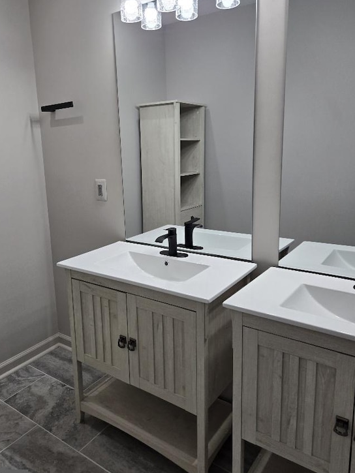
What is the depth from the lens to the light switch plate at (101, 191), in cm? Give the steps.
Edge pixels: (100, 178), (101, 201)
Real size parallel to the image plane ≈ 13.5 cm
Apparent size = √((101 - 100)² + (201 - 178)²) = 23 px
Focal length ≈ 370 px
Depth = focal length × real size / apparent size = 370 × 13.5 / 23 = 217.2 cm
